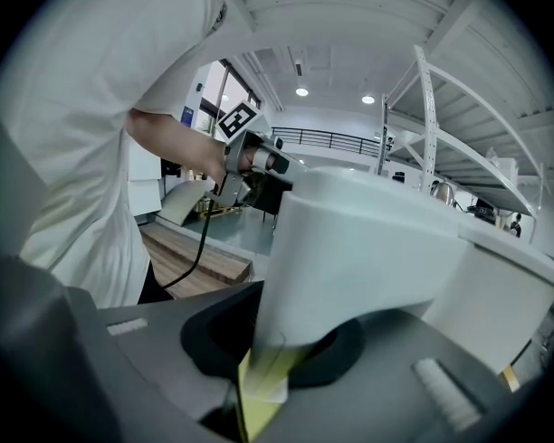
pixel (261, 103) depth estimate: 5.35 m
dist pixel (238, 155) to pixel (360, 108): 7.95 m
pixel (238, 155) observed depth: 0.17 m
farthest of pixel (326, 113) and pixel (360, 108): Pixel (326, 113)
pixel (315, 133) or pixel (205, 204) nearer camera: Pixel (205, 204)
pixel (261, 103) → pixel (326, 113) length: 3.27 m
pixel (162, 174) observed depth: 2.01 m
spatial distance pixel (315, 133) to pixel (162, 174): 6.79 m
